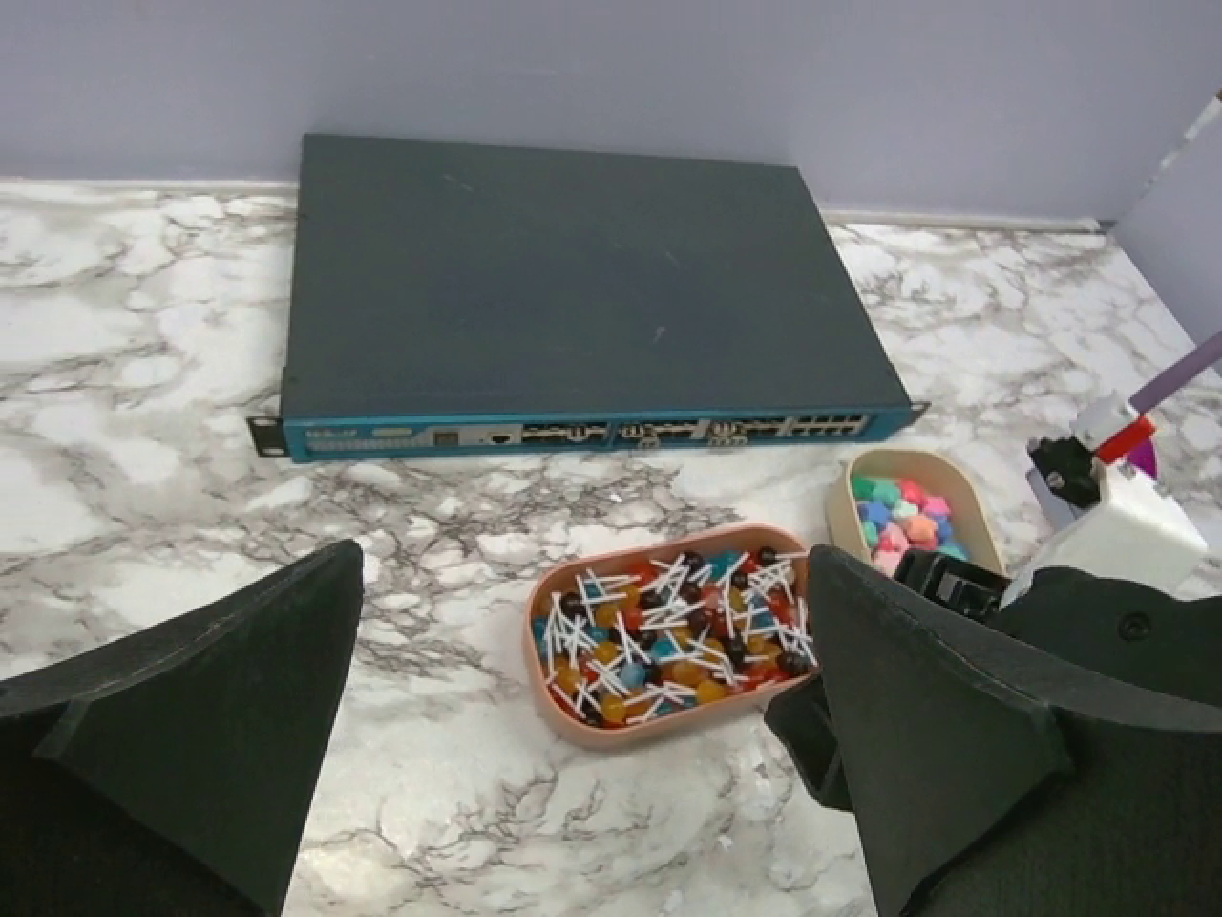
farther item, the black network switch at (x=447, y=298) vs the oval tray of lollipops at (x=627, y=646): The black network switch.
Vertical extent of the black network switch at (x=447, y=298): 1.7 inches.
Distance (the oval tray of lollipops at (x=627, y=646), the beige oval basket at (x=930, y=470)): 10.8 inches.
